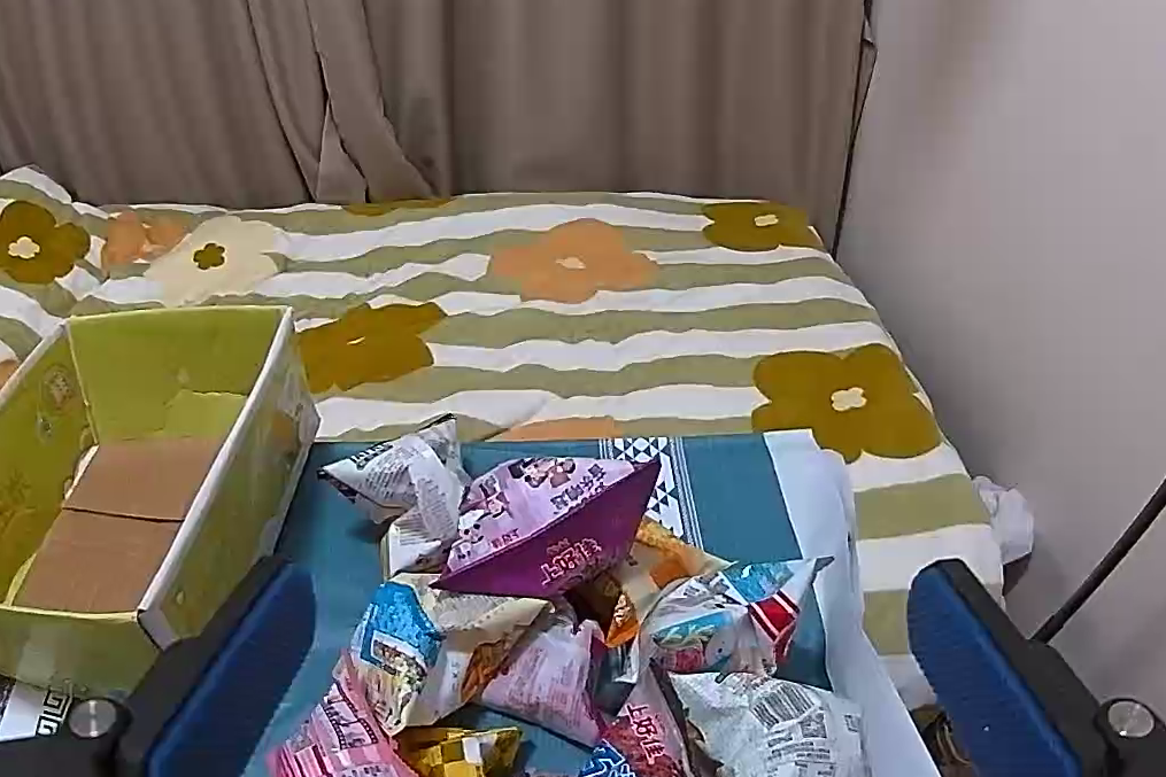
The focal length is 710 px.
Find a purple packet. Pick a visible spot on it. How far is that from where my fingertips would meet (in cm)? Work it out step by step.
Where the fingertips would meet: pixel (614, 564), depth ≈ 12.9 cm
Purple packet: pixel (537, 523), depth ≈ 38.6 cm
Forward = object depth - fingertip depth = 38.6 - 12.9 = 25.7 cm
Right of the fingertips ≈ -4.1 cm
Down from the fingertips ≈ 4.9 cm
Total distance = √(forward² + right² + down²) = √(25.7² + (-4.1)² + 4.9²) = 26.5 cm
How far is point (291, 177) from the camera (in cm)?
148.0
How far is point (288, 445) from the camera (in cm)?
50.7
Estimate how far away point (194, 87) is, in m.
1.321
